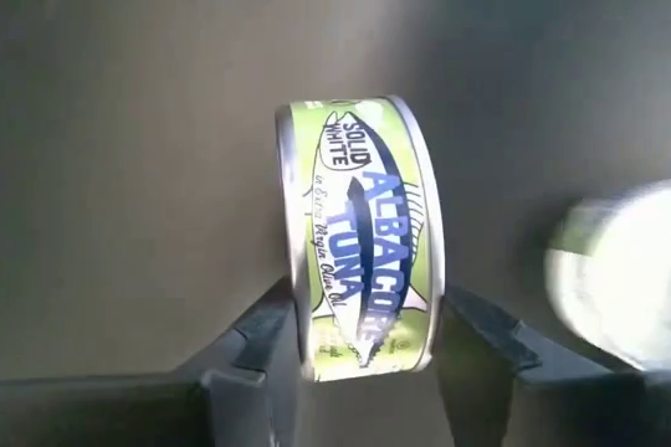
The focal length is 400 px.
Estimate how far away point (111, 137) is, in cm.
20.5
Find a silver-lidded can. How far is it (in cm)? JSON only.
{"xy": [364, 225], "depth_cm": 8.9}
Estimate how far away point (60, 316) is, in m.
0.20
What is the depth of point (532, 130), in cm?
21.5
